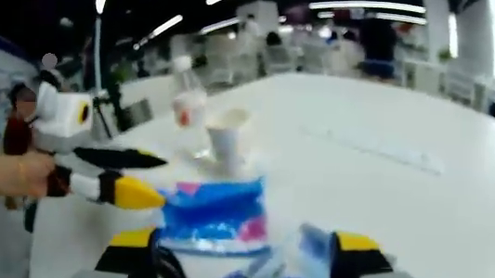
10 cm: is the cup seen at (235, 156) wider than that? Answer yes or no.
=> no
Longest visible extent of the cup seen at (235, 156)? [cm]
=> 9.7
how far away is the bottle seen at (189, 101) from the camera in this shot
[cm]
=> 29.8
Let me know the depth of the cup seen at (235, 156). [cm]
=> 27.1
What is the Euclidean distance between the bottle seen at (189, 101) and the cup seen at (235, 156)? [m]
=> 0.115
